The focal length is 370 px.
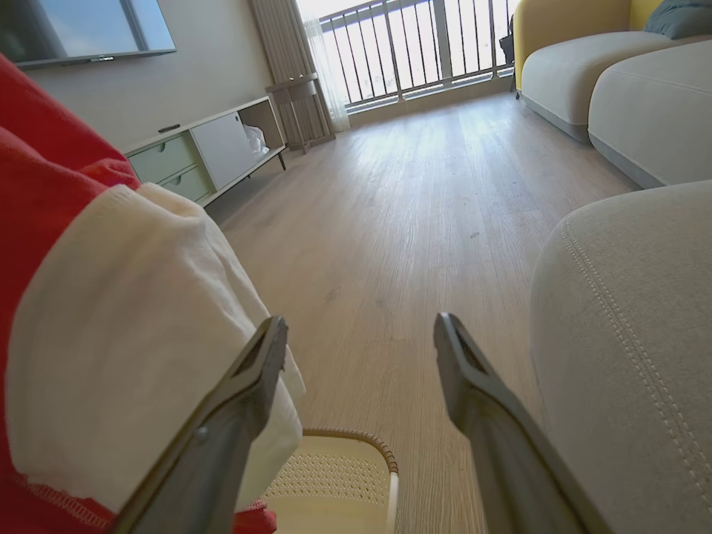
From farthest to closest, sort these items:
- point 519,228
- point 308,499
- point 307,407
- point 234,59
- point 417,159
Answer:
point 234,59
point 417,159
point 519,228
point 307,407
point 308,499

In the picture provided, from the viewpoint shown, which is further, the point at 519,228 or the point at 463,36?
the point at 463,36

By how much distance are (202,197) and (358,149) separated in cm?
125.0

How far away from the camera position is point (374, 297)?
102.3cm

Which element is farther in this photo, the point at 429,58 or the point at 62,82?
the point at 429,58

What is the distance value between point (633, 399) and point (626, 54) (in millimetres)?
1619

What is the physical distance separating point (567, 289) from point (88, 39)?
83.67 inches

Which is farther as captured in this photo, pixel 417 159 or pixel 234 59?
pixel 234 59

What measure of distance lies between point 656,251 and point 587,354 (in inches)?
4.40

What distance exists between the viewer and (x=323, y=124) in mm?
3211

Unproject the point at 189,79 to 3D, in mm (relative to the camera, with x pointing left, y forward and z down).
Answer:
(1031, 2265, -1160)

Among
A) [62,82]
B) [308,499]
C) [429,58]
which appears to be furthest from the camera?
[429,58]

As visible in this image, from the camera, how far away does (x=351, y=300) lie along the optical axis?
1.04 metres

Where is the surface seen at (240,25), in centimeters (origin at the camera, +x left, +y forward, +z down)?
(90.3, 285.4, -189.2)

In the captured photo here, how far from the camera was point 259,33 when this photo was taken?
308.0cm

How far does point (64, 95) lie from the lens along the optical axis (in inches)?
60.25

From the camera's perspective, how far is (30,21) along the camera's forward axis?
4.456 ft

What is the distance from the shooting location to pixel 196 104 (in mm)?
2305

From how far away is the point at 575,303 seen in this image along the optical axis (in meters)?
0.36

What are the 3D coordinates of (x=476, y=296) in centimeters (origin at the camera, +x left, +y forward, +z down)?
(-29.8, 91.4, 7.4)

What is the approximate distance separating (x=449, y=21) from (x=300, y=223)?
2.57m

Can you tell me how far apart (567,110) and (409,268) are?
3.515 ft

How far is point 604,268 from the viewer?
34.2cm
